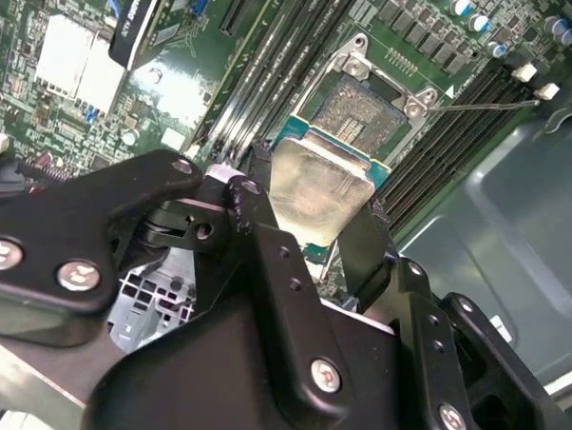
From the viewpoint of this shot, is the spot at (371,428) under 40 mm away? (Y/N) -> N.
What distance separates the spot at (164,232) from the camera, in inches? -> Close to 3.9 in.
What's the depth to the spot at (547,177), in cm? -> Roughly 21.3 cm.
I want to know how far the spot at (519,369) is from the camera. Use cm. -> Approximately 9.3 cm.
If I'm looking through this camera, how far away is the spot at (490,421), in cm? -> 8.9 cm or so.
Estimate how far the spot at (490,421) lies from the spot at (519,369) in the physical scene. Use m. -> They're about 0.015 m apart.
